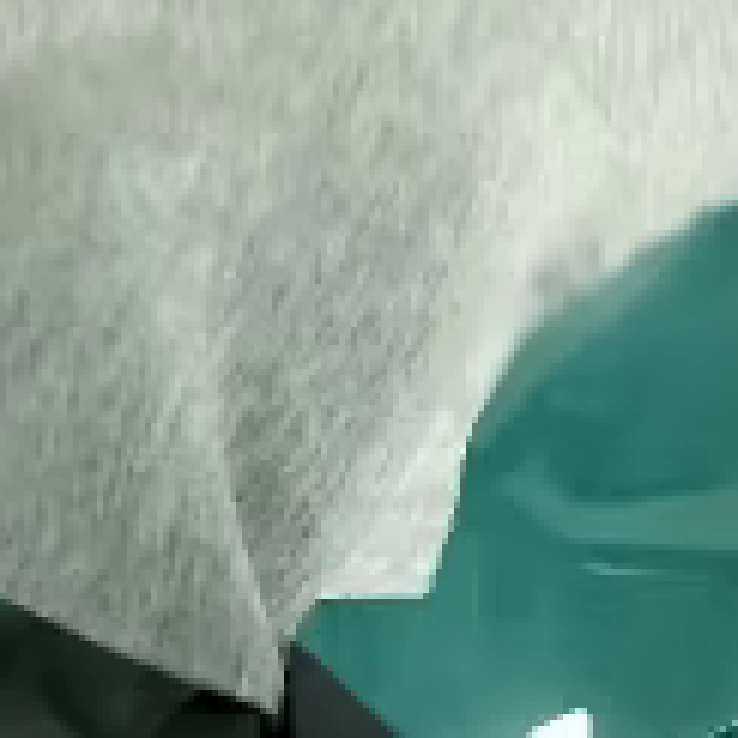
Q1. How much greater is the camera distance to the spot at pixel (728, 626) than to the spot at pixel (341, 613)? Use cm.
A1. 7.6 cm

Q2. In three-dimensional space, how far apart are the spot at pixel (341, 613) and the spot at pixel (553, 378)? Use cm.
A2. 7.2 cm

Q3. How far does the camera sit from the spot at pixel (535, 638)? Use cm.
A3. 35.5 cm

